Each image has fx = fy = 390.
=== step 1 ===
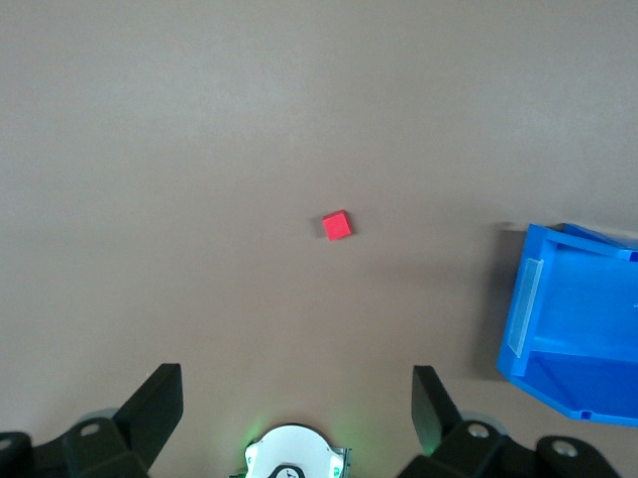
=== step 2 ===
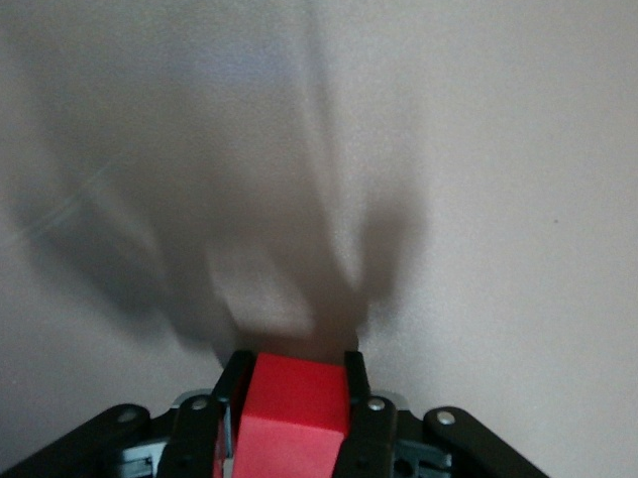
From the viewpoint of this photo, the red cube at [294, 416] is 12 cm away.
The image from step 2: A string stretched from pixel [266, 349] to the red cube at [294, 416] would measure 4 cm.
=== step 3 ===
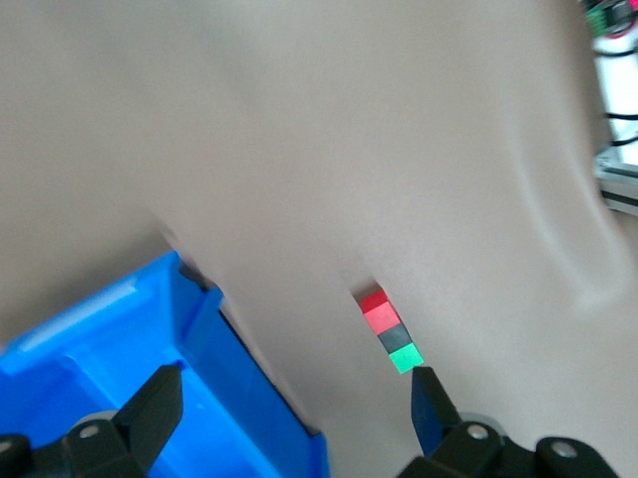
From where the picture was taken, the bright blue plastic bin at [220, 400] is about 34 cm away.
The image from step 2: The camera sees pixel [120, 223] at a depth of 13 cm.
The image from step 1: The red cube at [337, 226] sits 60 cm from the camera.
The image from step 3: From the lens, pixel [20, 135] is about 43 cm away.
